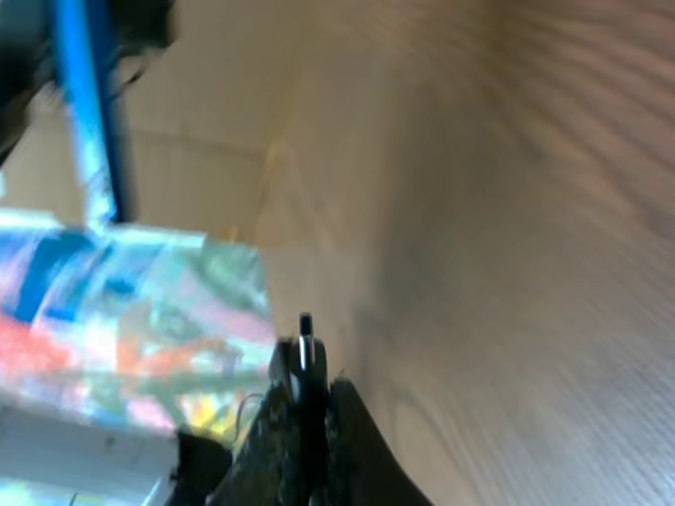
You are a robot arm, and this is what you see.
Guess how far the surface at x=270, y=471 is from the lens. 6.4 centimeters
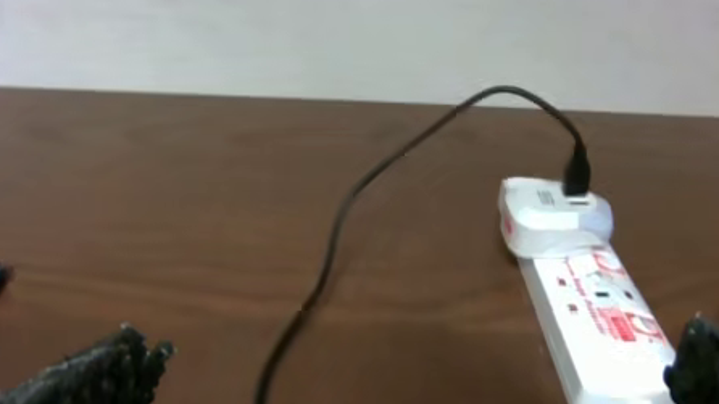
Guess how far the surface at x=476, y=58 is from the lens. 58.3 centimeters
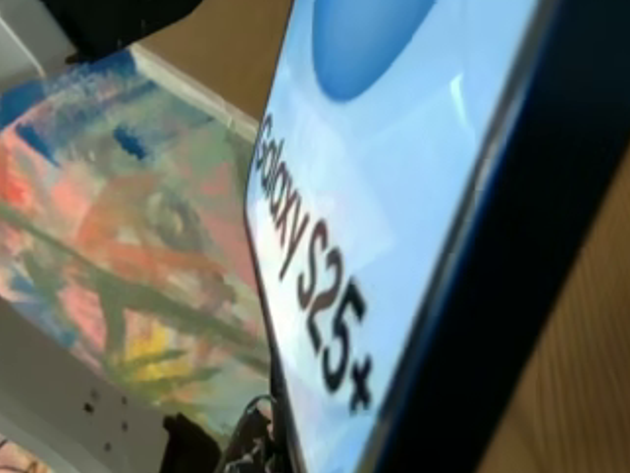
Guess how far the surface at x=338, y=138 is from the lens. 6.4 centimeters
